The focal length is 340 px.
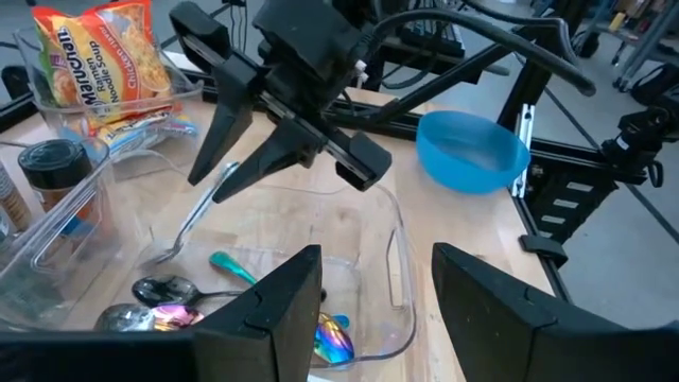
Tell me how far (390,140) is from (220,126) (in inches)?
15.88

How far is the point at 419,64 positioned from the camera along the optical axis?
0.848 metres

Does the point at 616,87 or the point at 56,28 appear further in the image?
the point at 616,87

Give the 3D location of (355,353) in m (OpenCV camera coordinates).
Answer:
(0.012, 0.142, 0.305)

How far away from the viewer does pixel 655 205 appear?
207.1 centimetres

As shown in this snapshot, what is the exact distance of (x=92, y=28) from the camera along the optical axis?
0.371 m

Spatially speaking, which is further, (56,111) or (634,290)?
(634,290)

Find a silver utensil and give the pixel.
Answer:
[196, 219]

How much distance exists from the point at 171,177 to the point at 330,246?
0.735ft

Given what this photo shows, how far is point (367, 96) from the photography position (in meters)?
0.697

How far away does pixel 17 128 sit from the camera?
456 mm

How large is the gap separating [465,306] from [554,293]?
38.9cm

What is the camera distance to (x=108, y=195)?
0.299 metres

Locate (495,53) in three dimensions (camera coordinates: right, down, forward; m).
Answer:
(0.229, -0.209, 0.507)

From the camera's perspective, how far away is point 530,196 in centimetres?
66.7

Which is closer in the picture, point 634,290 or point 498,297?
point 498,297

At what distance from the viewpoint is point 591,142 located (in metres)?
2.655

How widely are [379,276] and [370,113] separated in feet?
1.078
